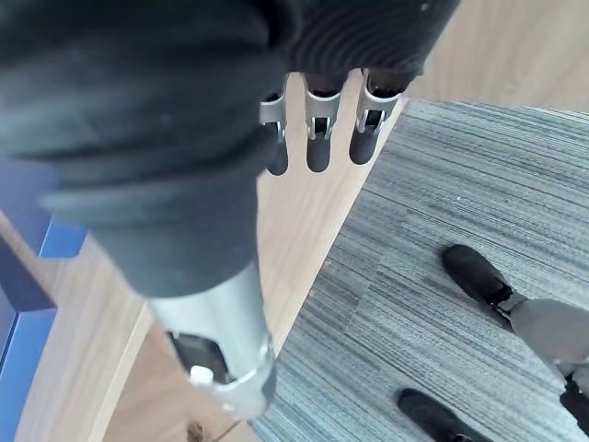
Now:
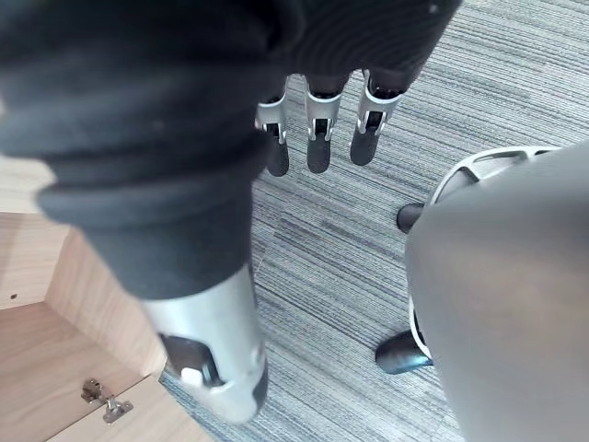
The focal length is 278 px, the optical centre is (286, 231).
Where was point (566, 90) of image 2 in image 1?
out of view
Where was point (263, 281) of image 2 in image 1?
[356, 335]
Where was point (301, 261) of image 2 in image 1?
[399, 318]
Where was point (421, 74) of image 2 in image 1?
[543, 126]
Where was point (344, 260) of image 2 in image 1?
[451, 322]
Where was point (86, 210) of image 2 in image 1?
on the gripper
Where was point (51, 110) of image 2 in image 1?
on the gripper
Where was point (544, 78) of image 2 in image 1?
out of view
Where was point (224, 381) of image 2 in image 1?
on the gripper
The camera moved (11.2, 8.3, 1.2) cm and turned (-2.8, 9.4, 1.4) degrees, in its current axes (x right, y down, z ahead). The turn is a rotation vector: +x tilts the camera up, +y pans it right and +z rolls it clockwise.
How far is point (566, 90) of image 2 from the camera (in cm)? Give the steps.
In image 1: out of view, so can't triangulate
Depth by eye ≈ 48.7 cm
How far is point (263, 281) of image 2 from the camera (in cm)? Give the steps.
In image 1: (356, 335)
Lens distortion: small
Without the rotation = (356, 335) rotated by (2.8, -9.4, -1.4) degrees = (310, 316)
Parallax in x = 310 - 263 = 47 px
Pixels from centre = 310 - 286 = 24 px
Depth = (focal length × move right - pixels from centre × move ahead) / parallax = (278 × 11.2 - 24 × 1.2) / 47 = (3113.6 - 28.8) / 47 = 3084.8 / 47 = 65.6 cm
